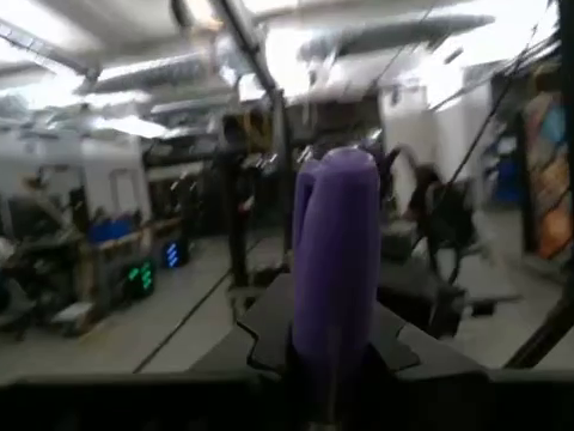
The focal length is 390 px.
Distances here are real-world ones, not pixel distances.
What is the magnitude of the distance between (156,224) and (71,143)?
5.271ft

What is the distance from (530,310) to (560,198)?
50.00 inches

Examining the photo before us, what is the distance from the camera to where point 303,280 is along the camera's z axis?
70mm

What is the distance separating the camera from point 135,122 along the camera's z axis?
529.2cm

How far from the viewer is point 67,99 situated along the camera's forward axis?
456.0 cm

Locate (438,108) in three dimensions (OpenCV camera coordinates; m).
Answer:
(1.988, -1.413, 5.195)

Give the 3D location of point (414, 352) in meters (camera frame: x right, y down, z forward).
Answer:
(0.021, 0.022, 0.064)

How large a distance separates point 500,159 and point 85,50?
17.962 feet

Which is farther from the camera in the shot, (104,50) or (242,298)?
(104,50)

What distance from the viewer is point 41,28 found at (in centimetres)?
354.0

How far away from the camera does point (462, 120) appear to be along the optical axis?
17.143 ft

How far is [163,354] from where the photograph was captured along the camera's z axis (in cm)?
307.8

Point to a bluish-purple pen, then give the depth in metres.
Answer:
[335, 259], 0.067 metres

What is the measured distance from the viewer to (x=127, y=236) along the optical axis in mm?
4902

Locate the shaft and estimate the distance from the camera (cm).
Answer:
(328, 347), 6.8 cm

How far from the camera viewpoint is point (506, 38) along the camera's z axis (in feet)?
13.678

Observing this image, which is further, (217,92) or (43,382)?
(217,92)

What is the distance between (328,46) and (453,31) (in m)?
1.225

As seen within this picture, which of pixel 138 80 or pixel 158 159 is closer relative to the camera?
pixel 138 80
